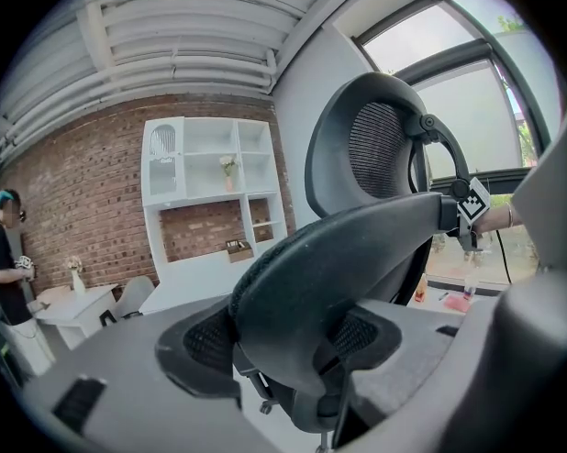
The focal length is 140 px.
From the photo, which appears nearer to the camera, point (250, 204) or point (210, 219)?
point (210, 219)

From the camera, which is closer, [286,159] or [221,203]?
[221,203]

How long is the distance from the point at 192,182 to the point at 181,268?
0.697 meters

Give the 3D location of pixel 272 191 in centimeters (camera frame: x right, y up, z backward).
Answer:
(-9.5, 29.5, -113.4)

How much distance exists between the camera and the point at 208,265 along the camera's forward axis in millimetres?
970

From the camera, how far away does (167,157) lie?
72.6 cm

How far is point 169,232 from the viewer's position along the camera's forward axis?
3.242 ft

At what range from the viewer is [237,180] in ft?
3.304

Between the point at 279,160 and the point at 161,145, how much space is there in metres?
1.148

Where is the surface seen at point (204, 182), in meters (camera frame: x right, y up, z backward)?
(-0.670, 0.371, -1.052)

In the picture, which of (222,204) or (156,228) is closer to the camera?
(156,228)

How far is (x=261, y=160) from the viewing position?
1.208 metres

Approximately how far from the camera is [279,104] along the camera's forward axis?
1.374 metres

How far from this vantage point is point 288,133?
54.18 inches

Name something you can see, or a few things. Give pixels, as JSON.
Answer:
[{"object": "headrest", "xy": [376, 149]}, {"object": "person", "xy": [5, 260]}]

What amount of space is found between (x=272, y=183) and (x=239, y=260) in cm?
70.4

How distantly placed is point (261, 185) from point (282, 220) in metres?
0.415

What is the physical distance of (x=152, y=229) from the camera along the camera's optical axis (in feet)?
2.508
